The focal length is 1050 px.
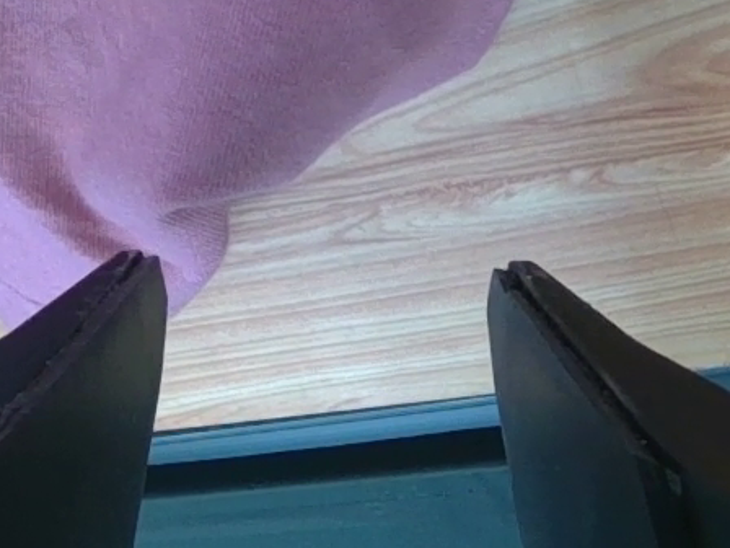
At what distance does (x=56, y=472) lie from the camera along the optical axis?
0.325ft

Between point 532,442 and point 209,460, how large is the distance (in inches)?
6.77

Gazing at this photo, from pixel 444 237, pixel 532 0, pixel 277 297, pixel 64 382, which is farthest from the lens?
pixel 277 297

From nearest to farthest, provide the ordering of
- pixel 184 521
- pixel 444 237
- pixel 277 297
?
pixel 444 237
pixel 277 297
pixel 184 521

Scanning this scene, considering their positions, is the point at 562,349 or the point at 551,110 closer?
the point at 562,349

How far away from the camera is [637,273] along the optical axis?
206 mm

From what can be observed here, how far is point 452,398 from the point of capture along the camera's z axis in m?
0.245

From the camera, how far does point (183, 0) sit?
6.83 inches

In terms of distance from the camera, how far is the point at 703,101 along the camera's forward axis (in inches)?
6.87

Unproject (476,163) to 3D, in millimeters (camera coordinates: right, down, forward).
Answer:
(20, -20, 192)

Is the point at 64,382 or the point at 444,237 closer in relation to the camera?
the point at 64,382

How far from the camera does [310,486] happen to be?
0.913 feet

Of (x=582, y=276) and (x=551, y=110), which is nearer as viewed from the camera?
(x=551, y=110)

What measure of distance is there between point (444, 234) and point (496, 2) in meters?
0.054

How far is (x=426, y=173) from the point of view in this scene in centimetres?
19.6

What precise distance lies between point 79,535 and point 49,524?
0.012 m

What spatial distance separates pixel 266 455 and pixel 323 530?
0.030 m

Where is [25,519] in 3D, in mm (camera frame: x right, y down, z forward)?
(-29, 21, 90)

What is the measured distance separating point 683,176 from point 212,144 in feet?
0.276

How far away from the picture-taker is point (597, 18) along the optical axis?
0.166m

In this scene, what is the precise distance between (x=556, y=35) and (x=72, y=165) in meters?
0.092

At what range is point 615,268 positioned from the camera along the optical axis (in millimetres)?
205

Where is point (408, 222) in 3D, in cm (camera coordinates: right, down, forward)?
(0.8, -1.0, 20.6)
